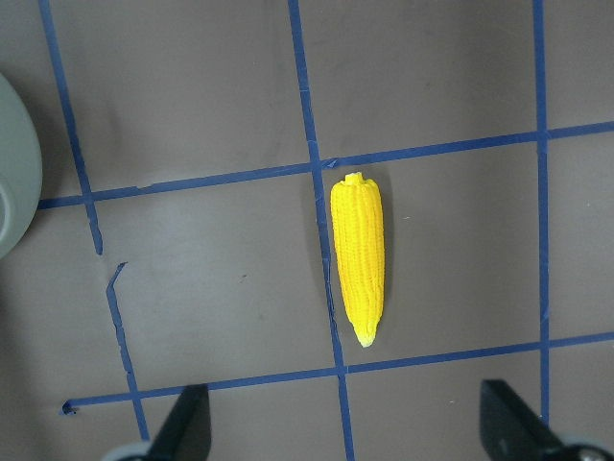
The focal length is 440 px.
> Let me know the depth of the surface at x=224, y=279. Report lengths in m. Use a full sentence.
The surface at x=224, y=279 lies at roughly 0.50 m from the camera.
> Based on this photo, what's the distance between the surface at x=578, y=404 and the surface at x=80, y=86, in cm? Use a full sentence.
Between the surface at x=578, y=404 and the surface at x=80, y=86, the distance is 67 cm.
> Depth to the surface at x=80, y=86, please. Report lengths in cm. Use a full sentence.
The surface at x=80, y=86 sits 45 cm from the camera.
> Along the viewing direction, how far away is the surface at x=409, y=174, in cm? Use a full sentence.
From where the picture was taken, the surface at x=409, y=174 is about 47 cm away.
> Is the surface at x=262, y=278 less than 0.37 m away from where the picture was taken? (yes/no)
No.
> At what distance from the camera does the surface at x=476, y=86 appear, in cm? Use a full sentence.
Seen from the camera, the surface at x=476, y=86 lies at a depth of 45 cm.
